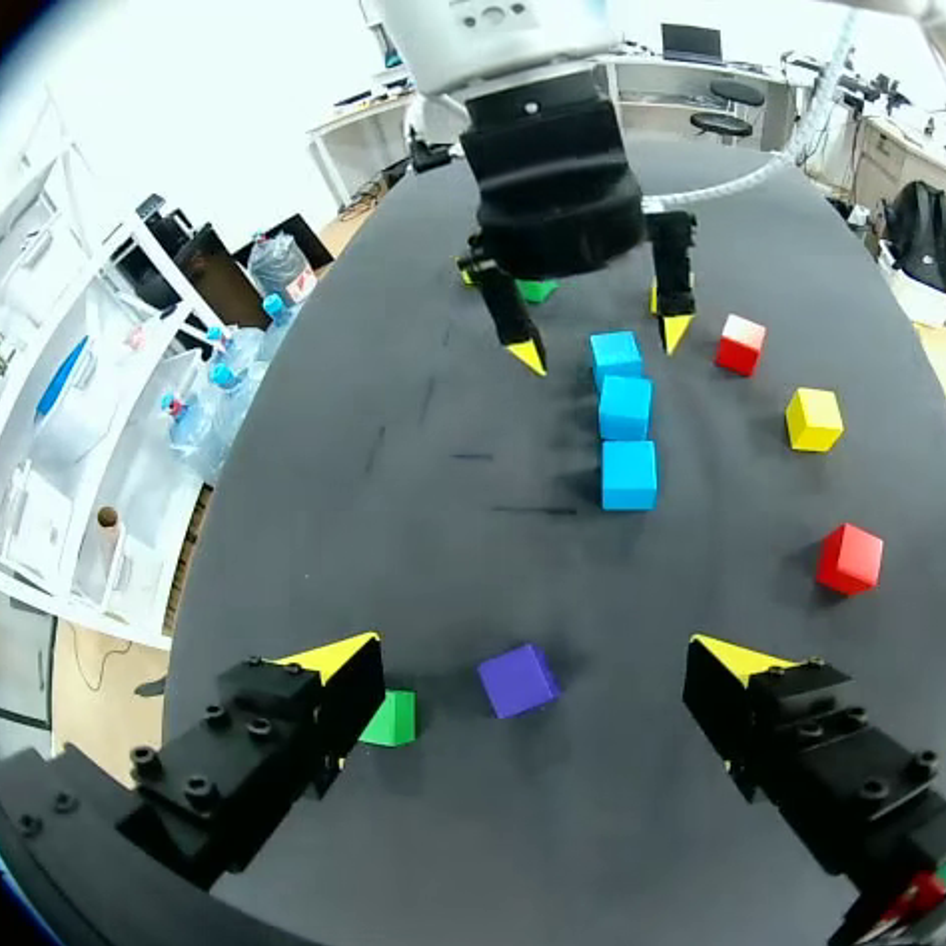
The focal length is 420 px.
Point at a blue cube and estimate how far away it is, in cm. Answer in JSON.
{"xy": [629, 483], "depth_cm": 22.3}
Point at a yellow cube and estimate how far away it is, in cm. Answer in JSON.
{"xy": [817, 428], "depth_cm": 21.9}
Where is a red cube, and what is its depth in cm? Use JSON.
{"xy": [853, 549], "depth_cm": 18.3}
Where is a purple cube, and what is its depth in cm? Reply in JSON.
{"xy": [519, 683], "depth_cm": 18.8}
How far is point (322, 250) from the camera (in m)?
1.721
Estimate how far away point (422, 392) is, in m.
0.317
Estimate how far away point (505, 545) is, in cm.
25.2
